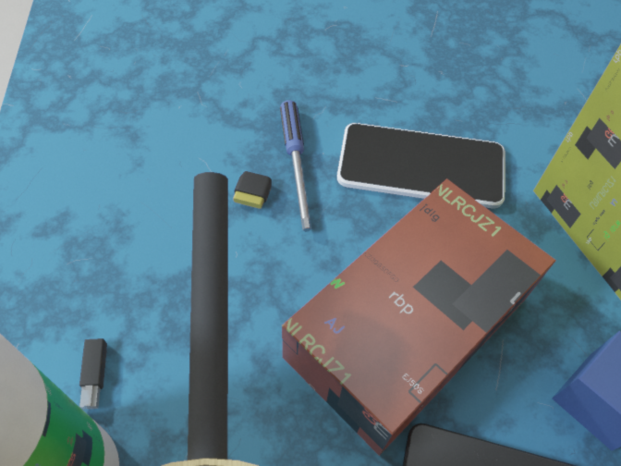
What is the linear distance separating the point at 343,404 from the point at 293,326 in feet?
0.211

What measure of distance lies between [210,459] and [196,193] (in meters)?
0.154

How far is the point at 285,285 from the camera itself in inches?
19.73

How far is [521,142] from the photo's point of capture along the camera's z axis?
23.00 inches

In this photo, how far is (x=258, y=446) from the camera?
43.6cm

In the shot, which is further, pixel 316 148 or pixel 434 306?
pixel 316 148

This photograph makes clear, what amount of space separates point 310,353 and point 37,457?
0.576ft

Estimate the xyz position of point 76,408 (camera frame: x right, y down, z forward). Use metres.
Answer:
(-0.137, 0.103, 0.356)

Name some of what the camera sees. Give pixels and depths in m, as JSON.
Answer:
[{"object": "plug", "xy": [92, 372], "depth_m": 0.446}, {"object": "block", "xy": [619, 392], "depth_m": 0.414}, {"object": "box", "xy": [411, 312], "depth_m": 0.421}, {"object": "screwdriver", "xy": [295, 152], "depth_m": 0.556}]

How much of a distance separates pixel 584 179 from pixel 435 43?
0.778 ft

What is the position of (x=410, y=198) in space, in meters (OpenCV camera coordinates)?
(0.088, -0.031, 0.549)

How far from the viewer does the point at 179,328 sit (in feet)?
1.571

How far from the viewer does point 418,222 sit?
0.458 m

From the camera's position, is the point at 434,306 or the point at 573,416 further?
the point at 573,416

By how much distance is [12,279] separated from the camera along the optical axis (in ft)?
1.626

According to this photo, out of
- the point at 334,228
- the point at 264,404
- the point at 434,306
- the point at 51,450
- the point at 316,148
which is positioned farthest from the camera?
the point at 316,148

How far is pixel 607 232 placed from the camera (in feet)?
1.602

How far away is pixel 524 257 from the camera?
1.462ft
